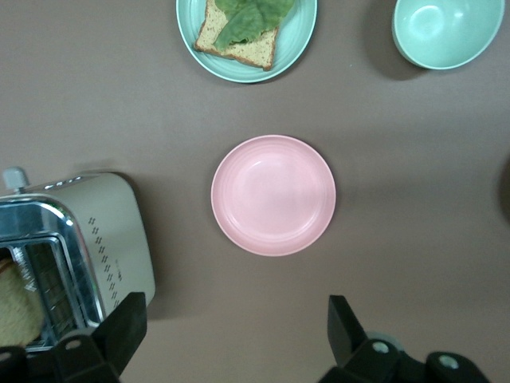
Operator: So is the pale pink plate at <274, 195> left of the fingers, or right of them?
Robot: right
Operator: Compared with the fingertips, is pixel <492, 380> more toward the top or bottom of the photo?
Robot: Bottom.
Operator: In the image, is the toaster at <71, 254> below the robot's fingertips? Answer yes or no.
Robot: No.
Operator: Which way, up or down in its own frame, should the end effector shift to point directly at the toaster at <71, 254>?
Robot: Down.
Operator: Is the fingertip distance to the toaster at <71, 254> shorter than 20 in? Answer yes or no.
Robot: Yes.
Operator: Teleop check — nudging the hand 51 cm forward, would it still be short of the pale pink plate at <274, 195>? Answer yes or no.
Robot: No.
